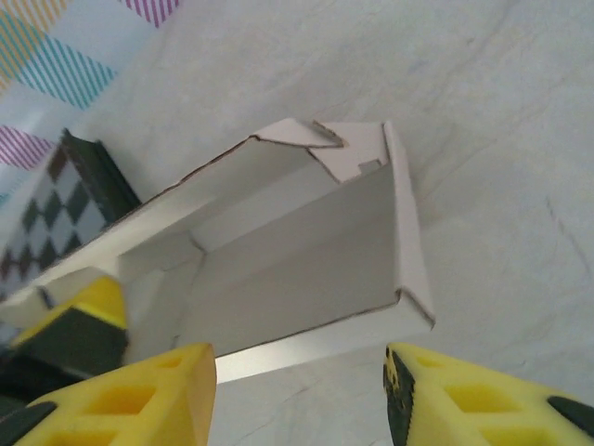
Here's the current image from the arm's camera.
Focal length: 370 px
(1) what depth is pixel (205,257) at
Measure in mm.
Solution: 318mm
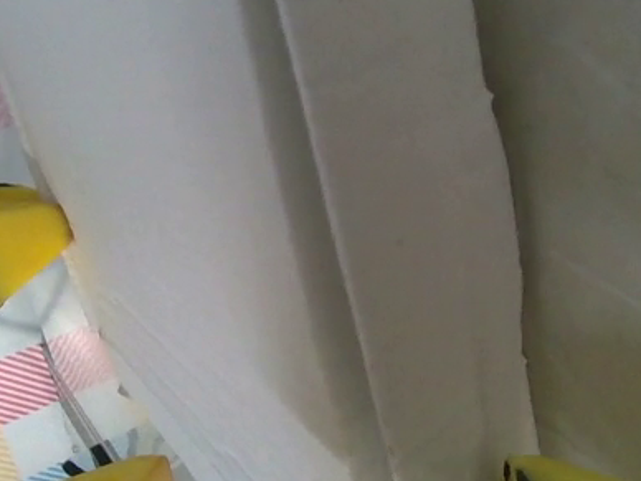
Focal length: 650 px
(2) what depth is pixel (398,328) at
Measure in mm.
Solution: 85mm
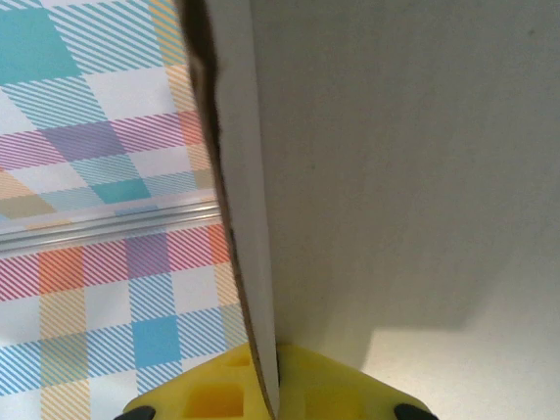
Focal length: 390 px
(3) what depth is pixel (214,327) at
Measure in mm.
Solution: 758mm
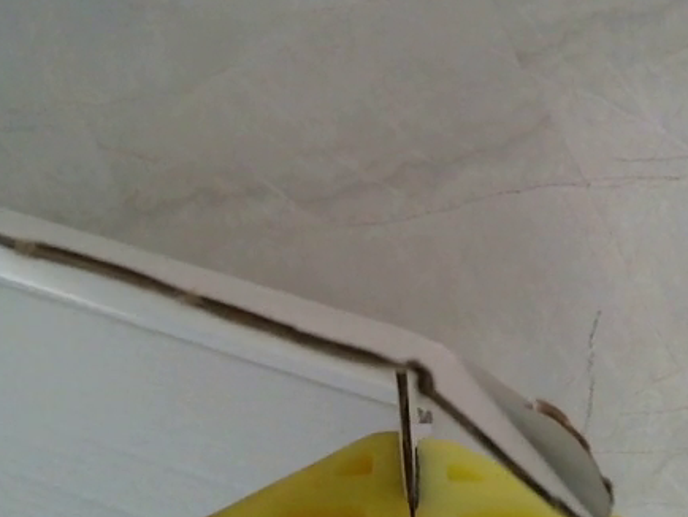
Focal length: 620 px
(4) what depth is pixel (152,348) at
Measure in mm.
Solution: 233mm
